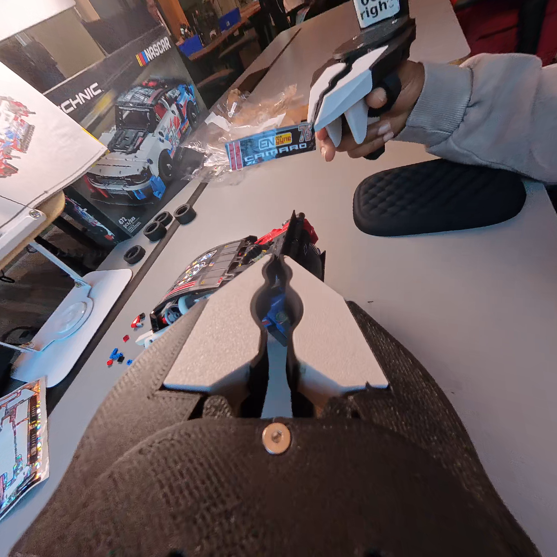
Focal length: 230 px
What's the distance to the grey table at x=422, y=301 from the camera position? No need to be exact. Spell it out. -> ten inches
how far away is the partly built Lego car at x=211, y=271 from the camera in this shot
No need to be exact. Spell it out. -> seven inches
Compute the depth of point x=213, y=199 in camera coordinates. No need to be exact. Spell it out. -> twenty-one inches
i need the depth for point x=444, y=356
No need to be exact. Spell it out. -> eight inches
